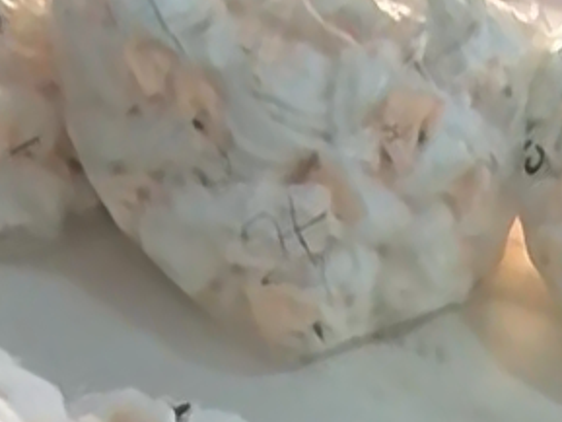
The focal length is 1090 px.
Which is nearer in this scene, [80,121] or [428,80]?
[428,80]

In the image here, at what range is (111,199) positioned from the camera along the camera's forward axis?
1.869 feet

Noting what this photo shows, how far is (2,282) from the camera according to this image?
1.885 feet

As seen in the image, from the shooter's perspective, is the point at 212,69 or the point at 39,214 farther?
the point at 39,214

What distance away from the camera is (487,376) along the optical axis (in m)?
0.54

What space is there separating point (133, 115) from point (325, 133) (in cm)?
9.8

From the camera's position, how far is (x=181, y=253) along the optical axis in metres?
0.54

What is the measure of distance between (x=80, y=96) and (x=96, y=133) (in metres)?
0.03

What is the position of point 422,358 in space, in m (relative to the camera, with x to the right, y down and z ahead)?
(0.070, 0.073, 0.544)

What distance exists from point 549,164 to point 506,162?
0.085ft

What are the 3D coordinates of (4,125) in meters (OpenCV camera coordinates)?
(-0.147, -0.046, 0.580)

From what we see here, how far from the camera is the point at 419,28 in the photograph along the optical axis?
523 mm

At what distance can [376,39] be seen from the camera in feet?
1.68

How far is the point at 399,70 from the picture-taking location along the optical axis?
0.51 meters

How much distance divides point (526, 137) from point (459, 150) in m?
0.08

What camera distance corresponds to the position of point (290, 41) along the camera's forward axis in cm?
51.4

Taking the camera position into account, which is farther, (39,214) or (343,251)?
(39,214)

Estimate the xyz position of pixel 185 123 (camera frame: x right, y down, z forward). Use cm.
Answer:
(-4.6, -4.2, 52.7)

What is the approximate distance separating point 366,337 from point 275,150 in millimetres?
107

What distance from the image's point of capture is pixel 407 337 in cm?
55.8

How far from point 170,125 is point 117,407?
0.553 ft
